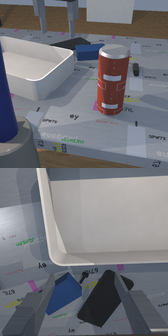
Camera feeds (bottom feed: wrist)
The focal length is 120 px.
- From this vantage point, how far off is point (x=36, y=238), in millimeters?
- 241 millimeters
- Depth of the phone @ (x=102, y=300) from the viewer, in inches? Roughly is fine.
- 11 inches
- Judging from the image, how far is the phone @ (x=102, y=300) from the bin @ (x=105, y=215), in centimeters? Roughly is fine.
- 19 centimeters
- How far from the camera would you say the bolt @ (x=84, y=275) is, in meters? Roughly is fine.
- 0.25 meters
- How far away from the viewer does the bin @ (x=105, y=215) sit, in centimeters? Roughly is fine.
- 22 centimeters
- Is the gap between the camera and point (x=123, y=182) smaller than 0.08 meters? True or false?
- false
